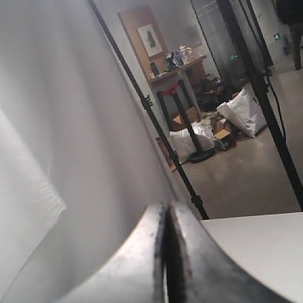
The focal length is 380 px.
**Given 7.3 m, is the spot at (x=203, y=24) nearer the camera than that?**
Yes

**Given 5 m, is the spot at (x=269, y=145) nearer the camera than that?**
Yes

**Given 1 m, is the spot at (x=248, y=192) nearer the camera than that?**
No

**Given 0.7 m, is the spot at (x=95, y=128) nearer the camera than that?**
No

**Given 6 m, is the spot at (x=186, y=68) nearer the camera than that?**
Yes

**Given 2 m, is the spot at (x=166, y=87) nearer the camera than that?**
No

